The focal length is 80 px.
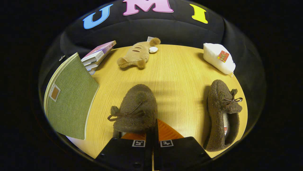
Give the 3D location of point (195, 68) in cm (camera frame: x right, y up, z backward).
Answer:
(17.0, 9.2, -27.6)

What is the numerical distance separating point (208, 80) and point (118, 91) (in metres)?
0.322

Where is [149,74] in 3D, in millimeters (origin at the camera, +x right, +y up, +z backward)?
(-15, 56, -270)

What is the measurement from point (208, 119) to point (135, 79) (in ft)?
0.888

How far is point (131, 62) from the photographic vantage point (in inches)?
10.60

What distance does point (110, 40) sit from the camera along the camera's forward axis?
0.457 meters

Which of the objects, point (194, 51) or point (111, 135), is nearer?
point (111, 135)

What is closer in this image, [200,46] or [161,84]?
[161,84]

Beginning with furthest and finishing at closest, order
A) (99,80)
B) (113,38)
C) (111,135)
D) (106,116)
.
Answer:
(113,38) → (99,80) → (106,116) → (111,135)

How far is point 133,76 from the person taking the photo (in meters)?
0.272

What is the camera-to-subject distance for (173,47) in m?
0.412

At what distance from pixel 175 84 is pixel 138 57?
175 millimetres

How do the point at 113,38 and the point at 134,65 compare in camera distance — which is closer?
the point at 134,65

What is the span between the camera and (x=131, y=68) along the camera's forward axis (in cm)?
30.5

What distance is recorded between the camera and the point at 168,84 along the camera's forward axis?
236mm

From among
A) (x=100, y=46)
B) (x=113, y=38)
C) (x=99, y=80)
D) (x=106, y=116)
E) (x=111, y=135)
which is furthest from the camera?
(x=113, y=38)

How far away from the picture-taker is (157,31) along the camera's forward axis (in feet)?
1.373

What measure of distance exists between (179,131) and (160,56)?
35.6 cm

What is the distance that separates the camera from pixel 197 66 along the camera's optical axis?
0.284 meters

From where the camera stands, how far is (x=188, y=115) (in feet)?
0.557

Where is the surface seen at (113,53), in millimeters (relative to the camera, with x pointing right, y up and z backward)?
(-289, 291, -453)

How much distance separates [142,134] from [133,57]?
0.902ft

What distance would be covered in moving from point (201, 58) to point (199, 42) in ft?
1.062
